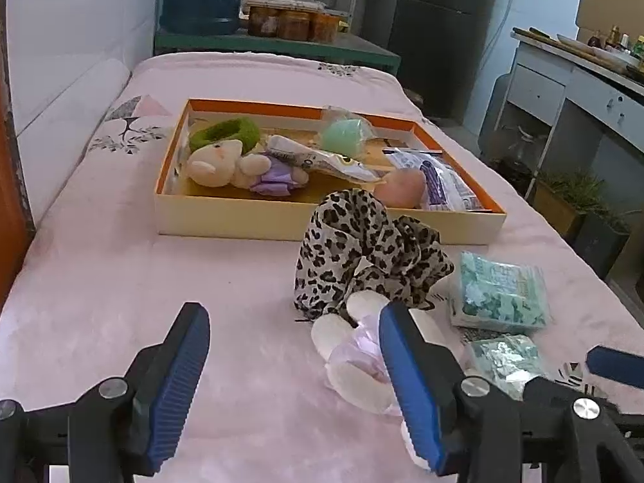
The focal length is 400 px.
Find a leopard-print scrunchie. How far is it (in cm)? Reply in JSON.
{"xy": [366, 257], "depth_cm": 23.7}
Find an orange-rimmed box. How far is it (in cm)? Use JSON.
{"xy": [236, 212], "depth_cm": 28.4}
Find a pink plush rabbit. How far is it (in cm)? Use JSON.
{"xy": [353, 353], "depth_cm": 19.3}
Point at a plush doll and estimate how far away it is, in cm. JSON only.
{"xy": [231, 164], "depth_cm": 32.0}
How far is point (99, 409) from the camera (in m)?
0.07
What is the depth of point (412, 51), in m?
2.19
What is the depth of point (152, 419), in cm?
6.8
